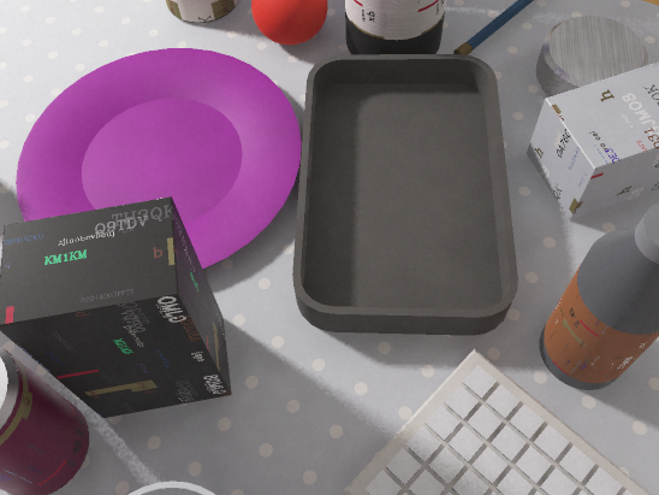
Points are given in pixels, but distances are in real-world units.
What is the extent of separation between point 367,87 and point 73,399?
35.0 centimetres

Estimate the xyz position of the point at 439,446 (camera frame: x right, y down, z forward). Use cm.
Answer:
(7.0, 12.7, 45.1)

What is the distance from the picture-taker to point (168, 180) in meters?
0.57

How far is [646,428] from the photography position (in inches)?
18.35

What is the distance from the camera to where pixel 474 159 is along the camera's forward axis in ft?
1.88

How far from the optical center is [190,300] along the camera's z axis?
0.38m

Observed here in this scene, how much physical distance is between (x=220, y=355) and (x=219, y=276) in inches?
3.39

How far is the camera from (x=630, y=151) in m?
0.49

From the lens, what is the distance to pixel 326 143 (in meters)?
0.59

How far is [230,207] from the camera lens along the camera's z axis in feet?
1.81

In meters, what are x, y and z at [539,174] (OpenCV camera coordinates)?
(0.169, -0.059, 0.565)

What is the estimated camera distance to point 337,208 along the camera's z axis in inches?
21.81

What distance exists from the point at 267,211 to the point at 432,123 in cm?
16.3

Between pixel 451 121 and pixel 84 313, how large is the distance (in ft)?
1.19

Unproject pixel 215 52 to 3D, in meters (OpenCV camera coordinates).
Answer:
(-0.103, -0.177, 0.626)

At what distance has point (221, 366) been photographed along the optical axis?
460mm

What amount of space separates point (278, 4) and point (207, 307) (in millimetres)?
294
